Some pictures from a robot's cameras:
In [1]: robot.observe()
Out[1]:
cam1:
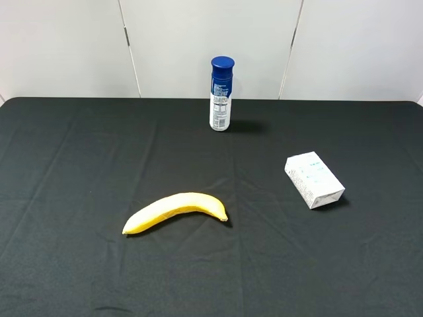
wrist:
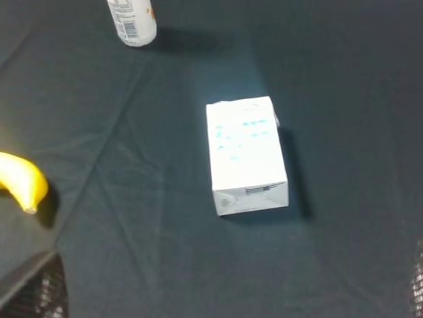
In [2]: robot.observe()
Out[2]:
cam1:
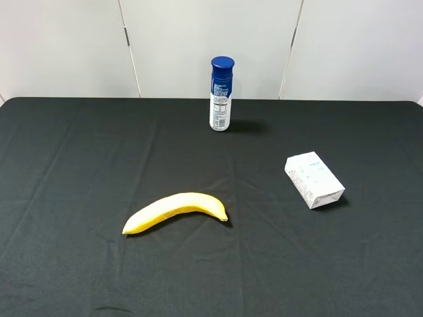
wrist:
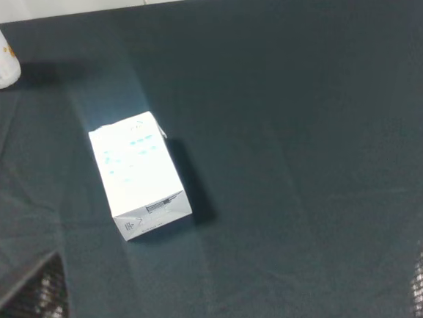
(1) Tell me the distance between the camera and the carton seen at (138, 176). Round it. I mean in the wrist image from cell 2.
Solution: Approximately 38 cm.
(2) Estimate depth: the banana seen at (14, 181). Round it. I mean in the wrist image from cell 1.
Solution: Roughly 41 cm.
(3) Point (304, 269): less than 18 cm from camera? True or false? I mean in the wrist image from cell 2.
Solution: false
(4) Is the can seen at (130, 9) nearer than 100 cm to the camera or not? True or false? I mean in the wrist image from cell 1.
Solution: true
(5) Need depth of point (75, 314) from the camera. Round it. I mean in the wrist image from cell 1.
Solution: Looks like 37 cm.
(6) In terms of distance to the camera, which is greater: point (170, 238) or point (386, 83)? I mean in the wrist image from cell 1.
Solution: Point (386, 83) is farther.
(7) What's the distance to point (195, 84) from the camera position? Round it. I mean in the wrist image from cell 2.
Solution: About 53 cm.
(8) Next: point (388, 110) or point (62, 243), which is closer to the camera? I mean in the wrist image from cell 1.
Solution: Point (62, 243) is closer.
